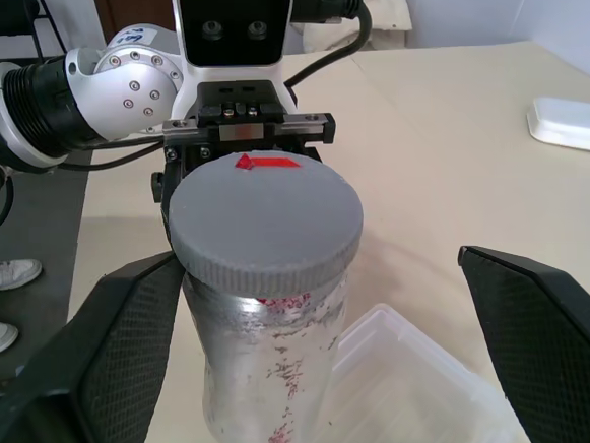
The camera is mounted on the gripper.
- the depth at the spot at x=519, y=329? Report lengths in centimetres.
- 7.8 centimetres.
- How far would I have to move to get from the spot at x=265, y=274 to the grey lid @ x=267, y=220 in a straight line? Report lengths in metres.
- 0.016 metres.
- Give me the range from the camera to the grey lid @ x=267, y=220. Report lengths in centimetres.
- 9.2 centimetres.
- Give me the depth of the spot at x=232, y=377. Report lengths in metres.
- 0.106 metres.
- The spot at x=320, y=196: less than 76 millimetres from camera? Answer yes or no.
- No.
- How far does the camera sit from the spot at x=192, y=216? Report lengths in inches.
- 3.6 inches.
